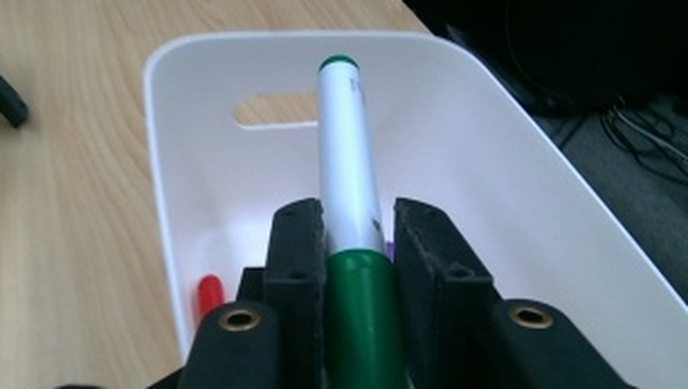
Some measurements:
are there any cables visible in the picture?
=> yes, there are some cables over on the right side.
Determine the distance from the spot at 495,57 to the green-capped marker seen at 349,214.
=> 1.601m
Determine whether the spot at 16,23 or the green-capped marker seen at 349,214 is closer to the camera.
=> the green-capped marker seen at 349,214
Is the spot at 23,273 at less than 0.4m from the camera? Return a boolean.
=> true
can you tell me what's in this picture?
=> a black gripper is holding a green and white marker over a white container on a wooden surface, with something red inside the container and cables off to the right.
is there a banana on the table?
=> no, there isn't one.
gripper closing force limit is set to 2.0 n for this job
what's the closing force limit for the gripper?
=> it's 2.0 n.
